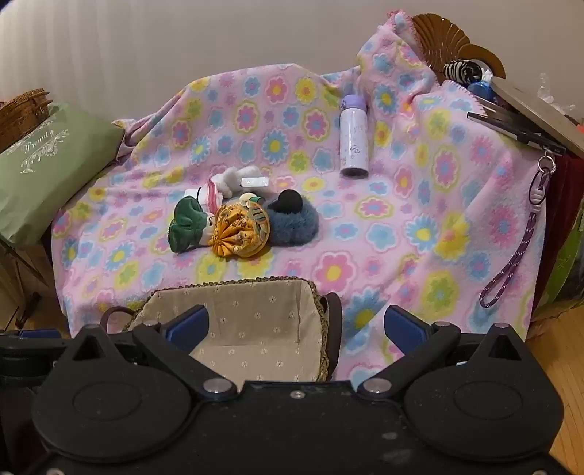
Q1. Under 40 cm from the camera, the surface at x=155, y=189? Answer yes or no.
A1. no

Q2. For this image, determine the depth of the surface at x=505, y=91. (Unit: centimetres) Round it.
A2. ~29 cm

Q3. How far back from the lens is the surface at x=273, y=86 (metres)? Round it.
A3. ~0.57 m

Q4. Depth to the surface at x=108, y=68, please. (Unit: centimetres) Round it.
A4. ~54 cm

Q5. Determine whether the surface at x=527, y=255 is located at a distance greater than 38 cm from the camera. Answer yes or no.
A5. no

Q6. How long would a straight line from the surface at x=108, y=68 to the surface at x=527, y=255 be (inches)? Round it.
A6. ~40 in

